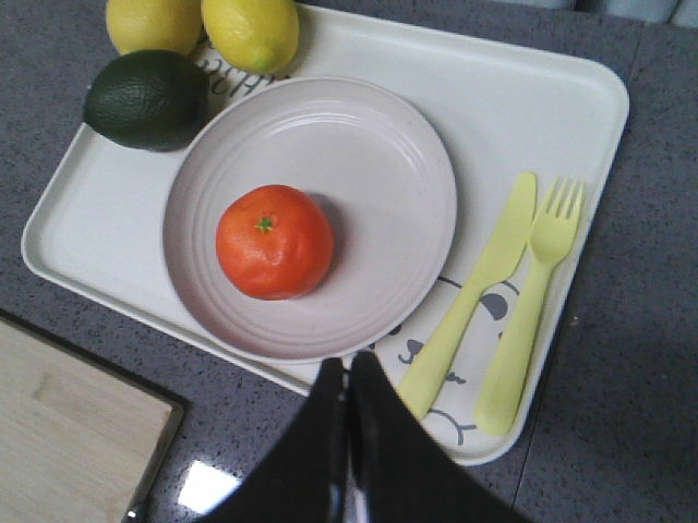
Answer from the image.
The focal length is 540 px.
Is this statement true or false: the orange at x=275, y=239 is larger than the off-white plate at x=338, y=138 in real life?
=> false
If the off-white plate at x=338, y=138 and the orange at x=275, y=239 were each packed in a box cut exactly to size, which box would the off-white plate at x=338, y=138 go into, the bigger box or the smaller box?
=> the bigger box
